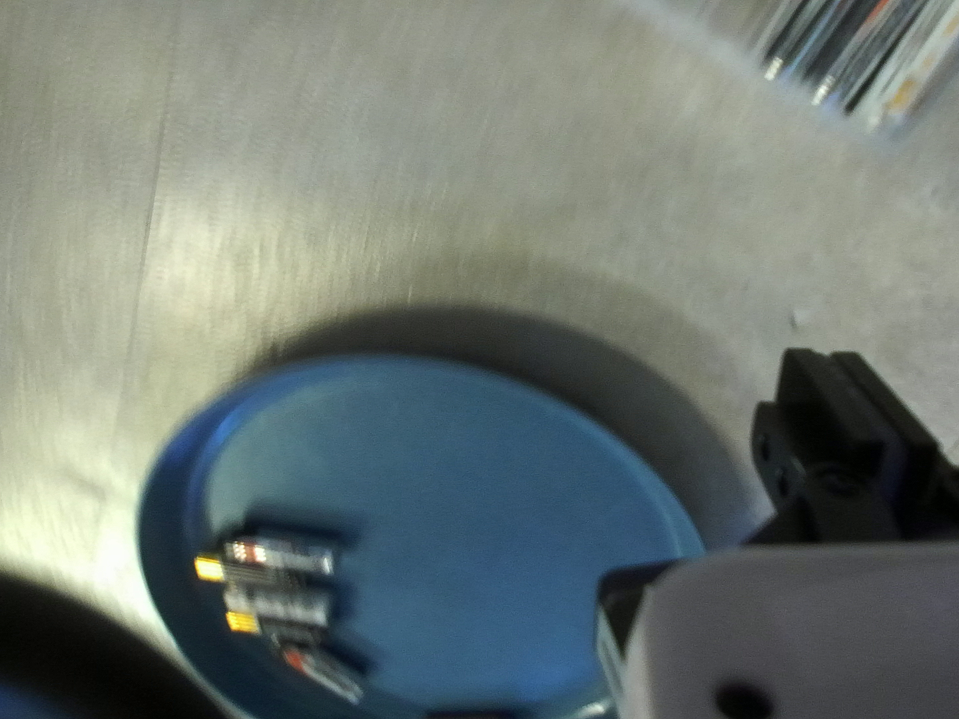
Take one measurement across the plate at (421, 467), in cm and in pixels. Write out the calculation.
True size: about 23.8 cm
Edges: (138, 538), (698, 533)
Size in the image = sqrt((698 - 138)^2 + (538 - 533)^2) = 560 px
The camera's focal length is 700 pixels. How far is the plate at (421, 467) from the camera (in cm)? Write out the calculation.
Distance = focal length * true size / size in the image = 700 * 23.8 / 560 = 29.8 cm
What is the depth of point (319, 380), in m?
0.273
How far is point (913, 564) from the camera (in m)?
0.076
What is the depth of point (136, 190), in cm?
25.3
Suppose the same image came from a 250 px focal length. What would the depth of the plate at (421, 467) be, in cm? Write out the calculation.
Distance = focal length * true size / size in the image = 250 * 23.8 / 560 = 10.6 cm
